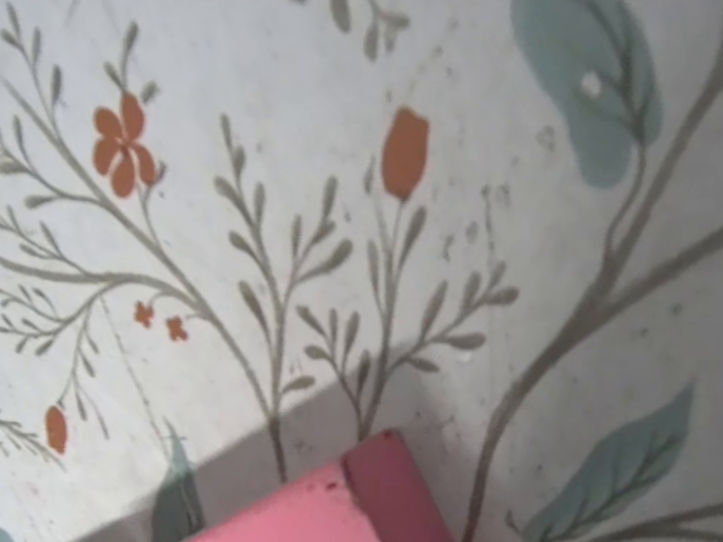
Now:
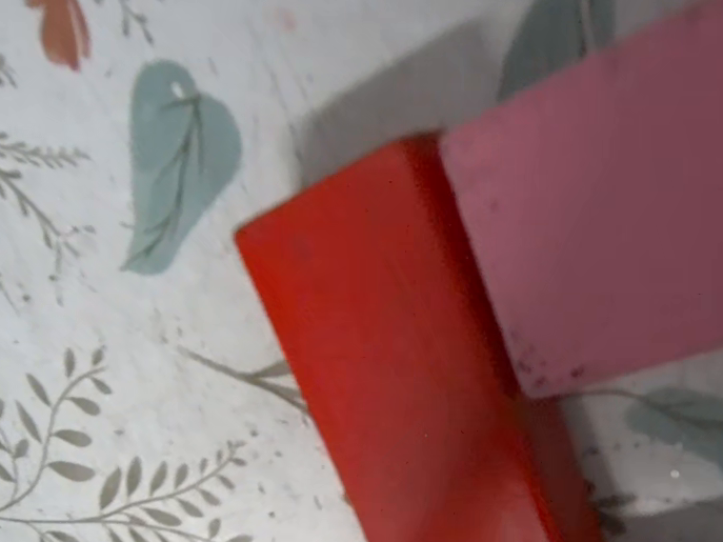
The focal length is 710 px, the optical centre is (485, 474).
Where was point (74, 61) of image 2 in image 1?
out of view
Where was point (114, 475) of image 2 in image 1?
out of view
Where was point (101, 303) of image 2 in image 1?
out of view
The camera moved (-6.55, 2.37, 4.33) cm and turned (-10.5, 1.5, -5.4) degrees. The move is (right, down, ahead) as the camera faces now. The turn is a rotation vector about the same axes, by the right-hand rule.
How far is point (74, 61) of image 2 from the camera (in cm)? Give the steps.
In image 1: out of view, so can't triangulate
Depth: about 10.7 cm
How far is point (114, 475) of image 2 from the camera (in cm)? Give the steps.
In image 1: out of view, so can't triangulate
Depth: about 14.2 cm
